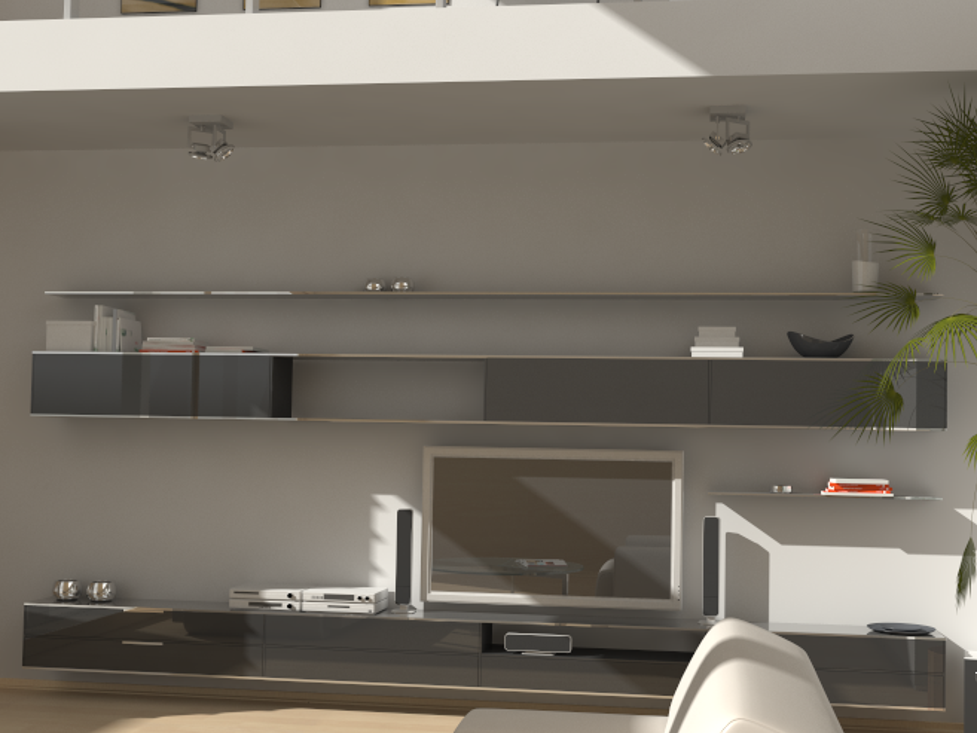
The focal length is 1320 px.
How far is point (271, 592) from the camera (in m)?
6.24
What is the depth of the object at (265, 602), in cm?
625.7
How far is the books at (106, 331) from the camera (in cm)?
644.8
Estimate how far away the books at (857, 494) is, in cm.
591.4
